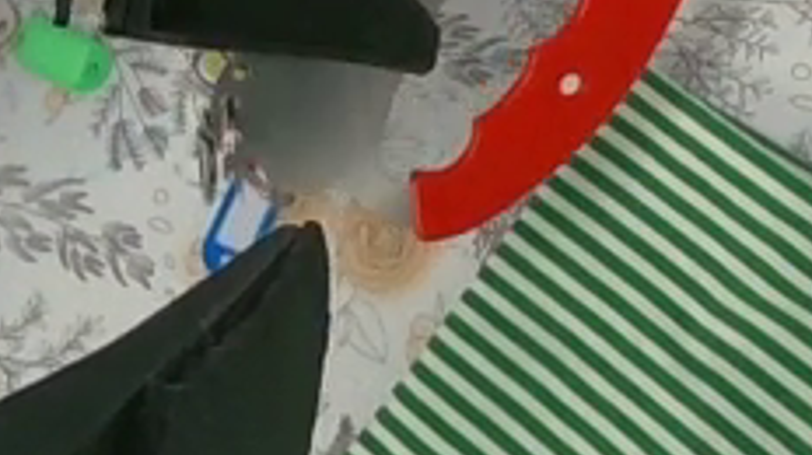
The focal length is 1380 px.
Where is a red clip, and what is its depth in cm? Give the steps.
Location: (575, 82)
Edges: (532, 54), (607, 118)
Size in the image = sqrt((607 - 532)^2 + (118 - 54)^2) = 99 px
Real size ≈ 2.8 cm
Distance from the camera = focal length * real size / size in the image = 1380 * 2.8 / 99 = 39.0 cm
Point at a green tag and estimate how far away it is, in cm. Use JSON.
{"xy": [61, 57], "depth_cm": 54.9}
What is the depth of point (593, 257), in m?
0.457
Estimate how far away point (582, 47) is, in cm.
37.7
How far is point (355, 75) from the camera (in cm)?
36.8
